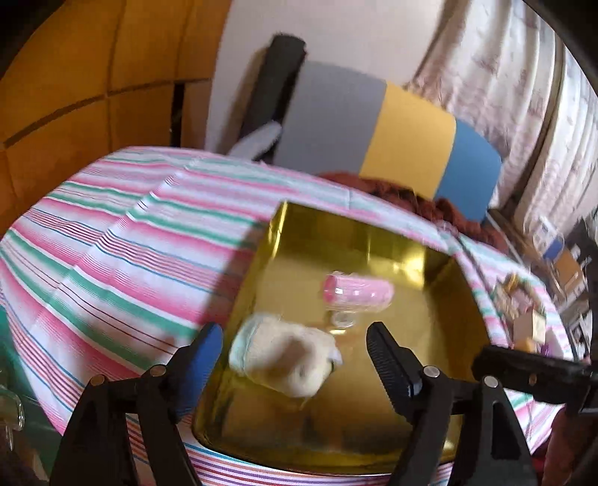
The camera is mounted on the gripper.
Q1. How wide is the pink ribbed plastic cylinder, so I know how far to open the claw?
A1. 32 mm.

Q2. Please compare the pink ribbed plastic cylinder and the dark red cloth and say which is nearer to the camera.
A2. The pink ribbed plastic cylinder.

